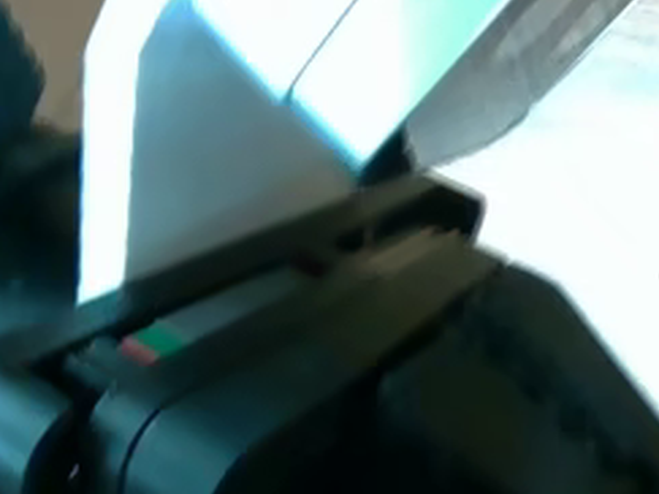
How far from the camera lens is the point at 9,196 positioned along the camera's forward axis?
0.404 feet

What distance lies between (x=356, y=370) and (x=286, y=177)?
0.106 feet

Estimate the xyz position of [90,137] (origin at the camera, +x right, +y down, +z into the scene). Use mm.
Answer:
(-23, -11, 93)

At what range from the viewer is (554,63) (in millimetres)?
92

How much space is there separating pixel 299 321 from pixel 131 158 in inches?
0.92

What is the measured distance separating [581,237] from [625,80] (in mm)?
95

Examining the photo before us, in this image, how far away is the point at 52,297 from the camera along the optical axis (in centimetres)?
11.2

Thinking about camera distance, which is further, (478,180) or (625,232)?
(478,180)

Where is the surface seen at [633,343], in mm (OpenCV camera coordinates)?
(143, 45, 396)

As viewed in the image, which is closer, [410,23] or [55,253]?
[410,23]

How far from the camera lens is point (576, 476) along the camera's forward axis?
3.76 inches

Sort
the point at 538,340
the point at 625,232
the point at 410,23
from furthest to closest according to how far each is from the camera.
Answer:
1. the point at 625,232
2. the point at 538,340
3. the point at 410,23

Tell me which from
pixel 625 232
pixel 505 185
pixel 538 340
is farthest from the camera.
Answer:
pixel 505 185

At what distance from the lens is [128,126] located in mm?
89

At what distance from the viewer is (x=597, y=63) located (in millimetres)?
485

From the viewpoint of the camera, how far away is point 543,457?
3.74 inches

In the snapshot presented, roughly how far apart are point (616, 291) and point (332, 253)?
1.091 ft

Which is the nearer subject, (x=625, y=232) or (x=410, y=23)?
(x=410, y=23)

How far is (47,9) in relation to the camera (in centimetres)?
83.3

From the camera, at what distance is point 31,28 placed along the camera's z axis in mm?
832

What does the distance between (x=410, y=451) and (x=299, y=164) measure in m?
0.042

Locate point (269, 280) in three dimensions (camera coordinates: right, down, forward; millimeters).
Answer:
(-6, 4, 103)
